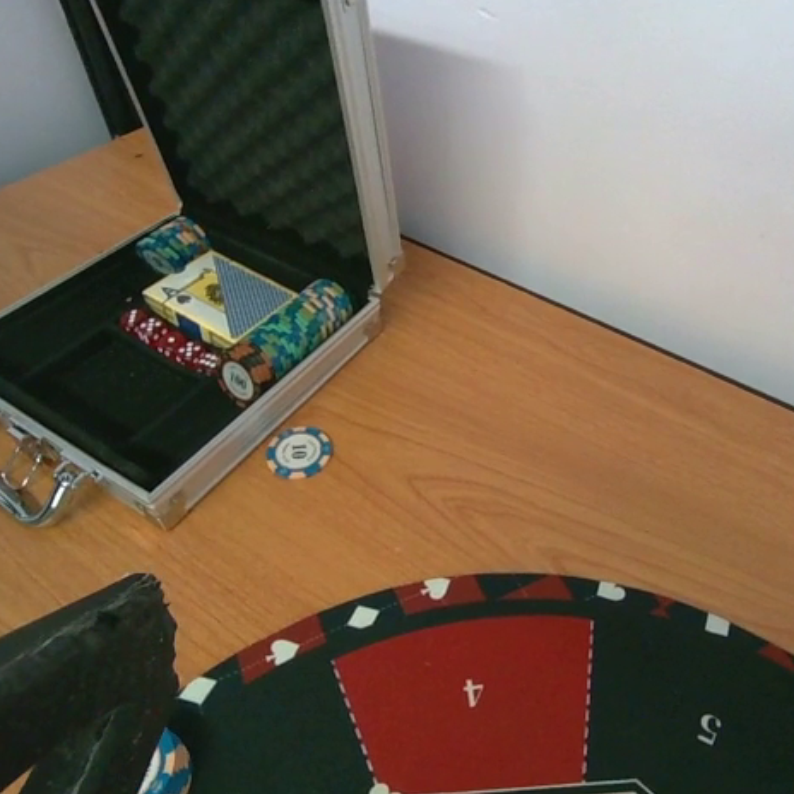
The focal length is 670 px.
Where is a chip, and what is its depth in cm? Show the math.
Pixel: (298, 450)
Edges: (267, 453), (332, 453)
Size in the image = 332 - 267 = 65 px
Actual size ≈ 4.0 cm
Depth = focal length × actual size / size in the image = 670 × 4.0 / 65 = 41.2 cm
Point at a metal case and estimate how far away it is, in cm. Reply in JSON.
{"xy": [166, 502], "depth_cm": 36.8}
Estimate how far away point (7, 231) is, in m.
0.567
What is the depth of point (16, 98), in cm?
65.3
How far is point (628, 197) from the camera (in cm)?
46.2
